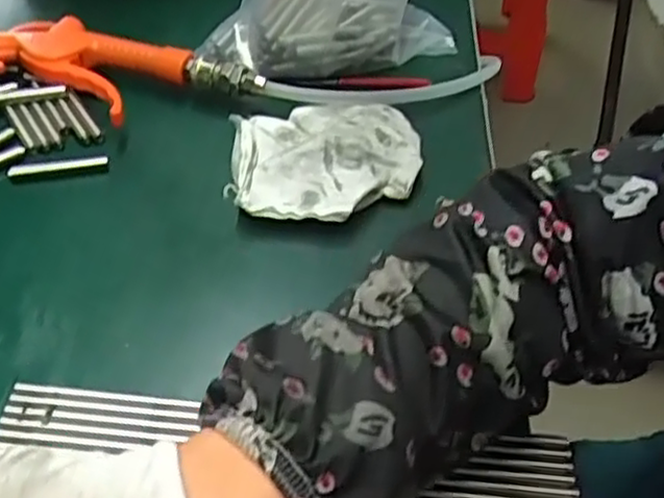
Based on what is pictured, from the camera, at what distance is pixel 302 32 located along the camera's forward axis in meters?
0.483

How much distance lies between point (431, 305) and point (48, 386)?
186 mm

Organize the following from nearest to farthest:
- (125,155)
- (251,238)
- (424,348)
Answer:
1. (424,348)
2. (251,238)
3. (125,155)

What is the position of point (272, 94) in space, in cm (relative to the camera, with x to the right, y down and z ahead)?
(-3.9, -10.1, 48.0)

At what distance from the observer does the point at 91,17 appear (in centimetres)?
71.9

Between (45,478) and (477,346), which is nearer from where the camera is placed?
(45,478)

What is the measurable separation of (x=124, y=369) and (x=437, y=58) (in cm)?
33.7

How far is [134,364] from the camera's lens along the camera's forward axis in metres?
0.347

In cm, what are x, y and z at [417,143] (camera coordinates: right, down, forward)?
(5.1, -6.4, 44.7)

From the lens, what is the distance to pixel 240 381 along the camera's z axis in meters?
0.259

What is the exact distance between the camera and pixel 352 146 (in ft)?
1.428

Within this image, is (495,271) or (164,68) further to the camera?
(164,68)

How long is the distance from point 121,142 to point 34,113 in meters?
0.065

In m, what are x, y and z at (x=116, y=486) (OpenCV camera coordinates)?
(-0.068, 0.075, 0.229)

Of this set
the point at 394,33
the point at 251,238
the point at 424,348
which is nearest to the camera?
the point at 424,348

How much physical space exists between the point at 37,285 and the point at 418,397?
22.4 cm

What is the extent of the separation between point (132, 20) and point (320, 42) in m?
0.290

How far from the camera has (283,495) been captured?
226mm

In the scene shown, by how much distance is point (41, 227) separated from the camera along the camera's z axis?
1.335 ft

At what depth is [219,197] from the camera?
0.415m

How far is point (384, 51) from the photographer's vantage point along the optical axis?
1.729 feet

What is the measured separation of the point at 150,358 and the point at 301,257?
10.1 cm

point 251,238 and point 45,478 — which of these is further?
point 251,238
